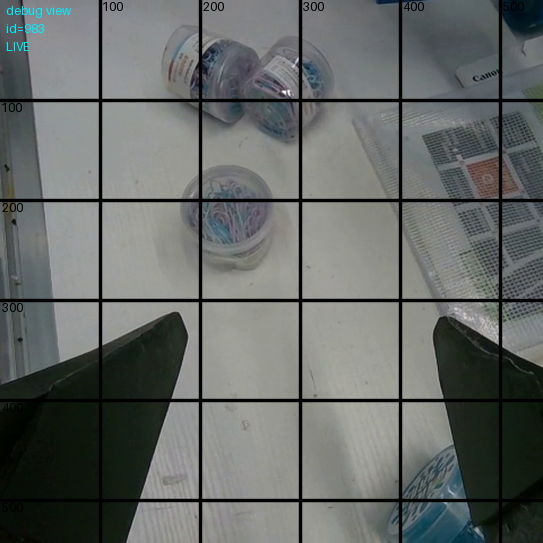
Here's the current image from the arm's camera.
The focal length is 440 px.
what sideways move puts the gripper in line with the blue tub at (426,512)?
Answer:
Best guess: 55 millimeters to the right.
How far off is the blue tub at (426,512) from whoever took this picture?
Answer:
It's 214 millimeters away.
